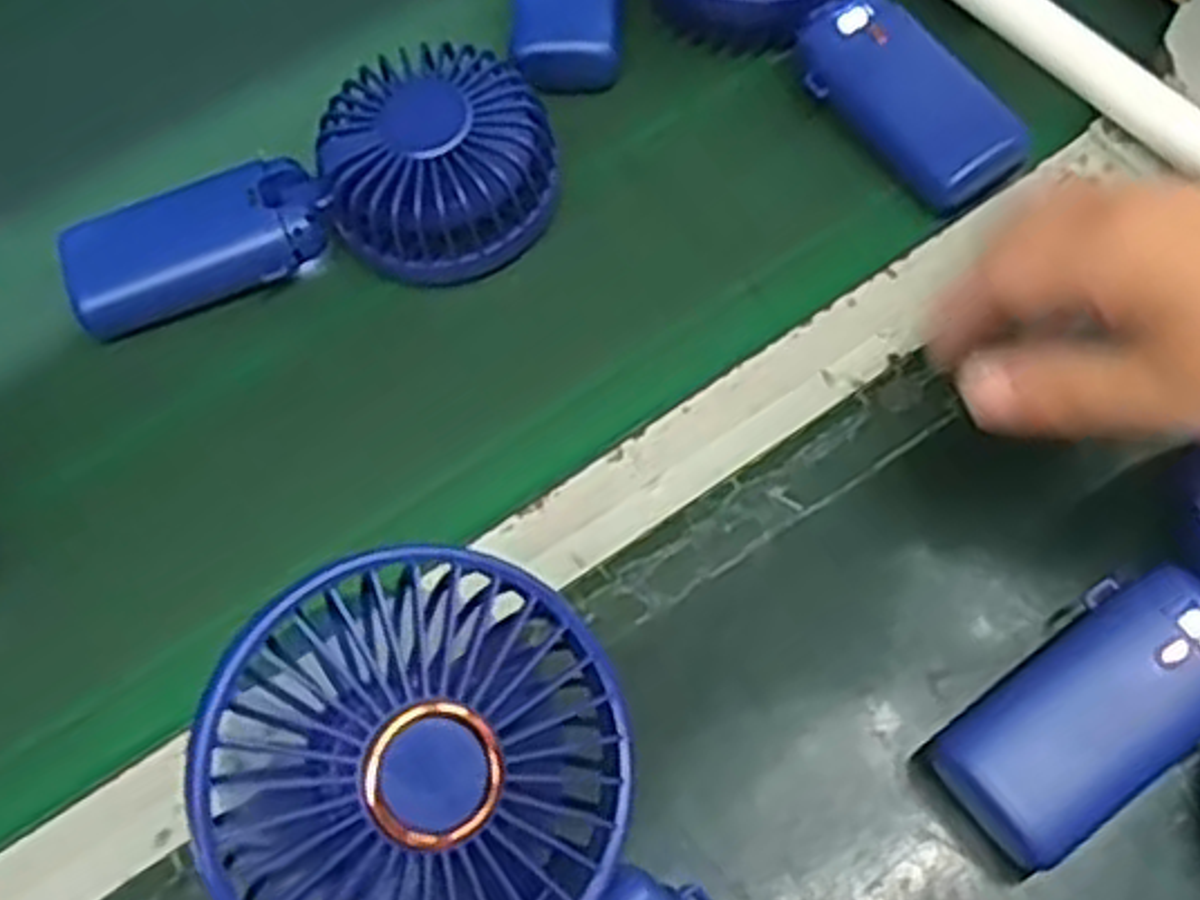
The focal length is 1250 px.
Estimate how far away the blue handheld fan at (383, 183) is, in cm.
46.9
